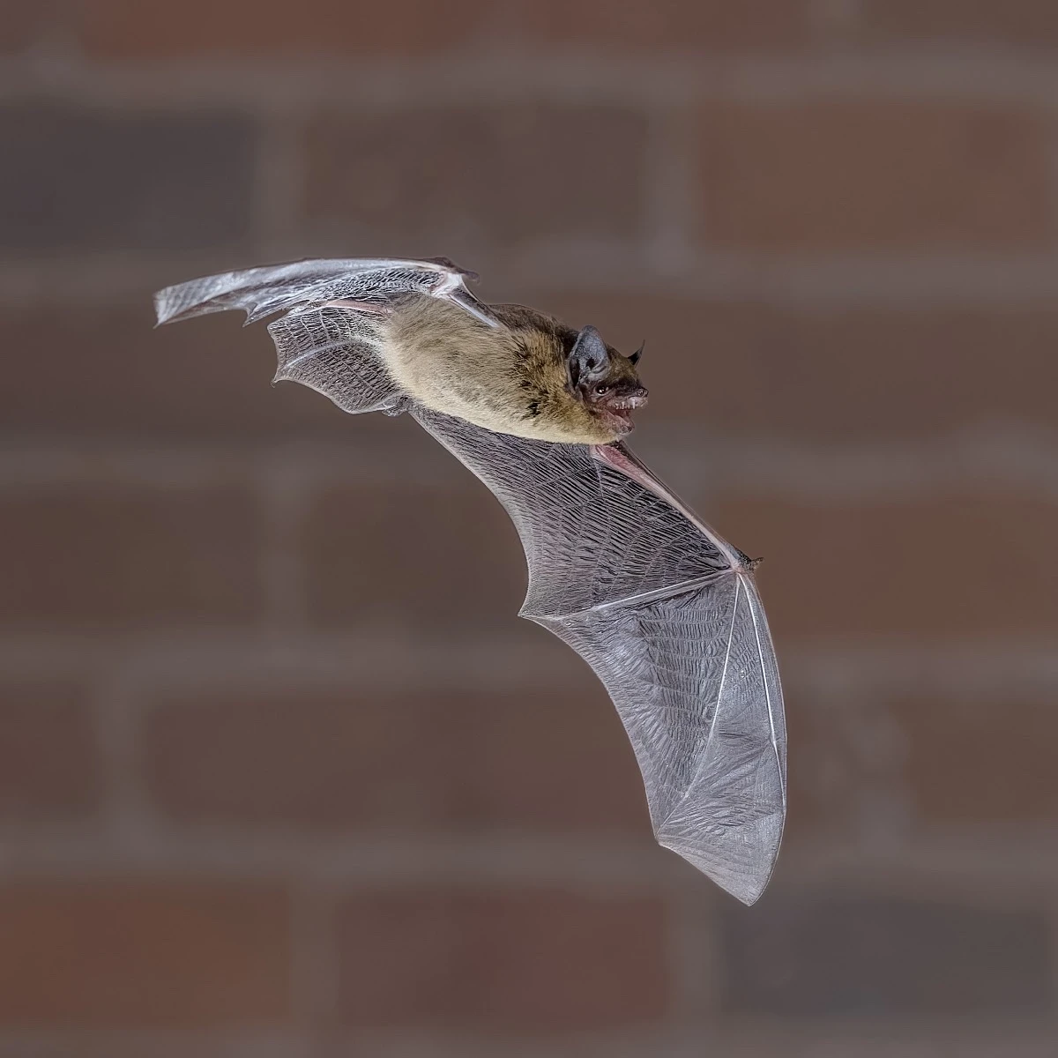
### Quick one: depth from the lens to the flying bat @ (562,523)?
369 millimetres

